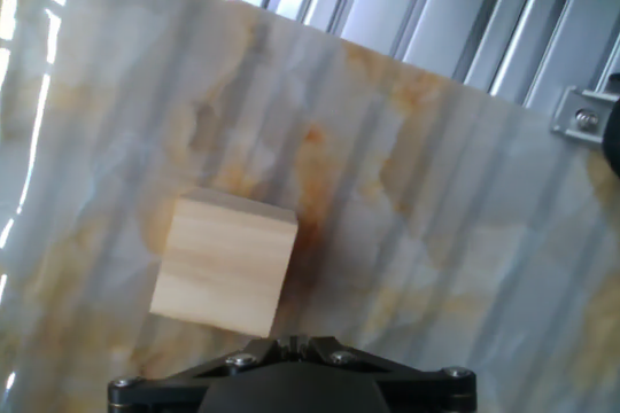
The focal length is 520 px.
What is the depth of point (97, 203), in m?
0.30
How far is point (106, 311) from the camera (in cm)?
31.0
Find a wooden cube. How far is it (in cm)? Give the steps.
Position in the image: (231, 233)
Edges: (166, 247), (284, 276)
Span in the image = sqrt((284 - 166)^2 + (276 - 247)^2) = 122 px
Actual span: about 5.9 cm
Distance = focal length * actual span / span in the image = 520 * 5.9 / 122 = 25.1 cm
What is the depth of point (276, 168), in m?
0.31
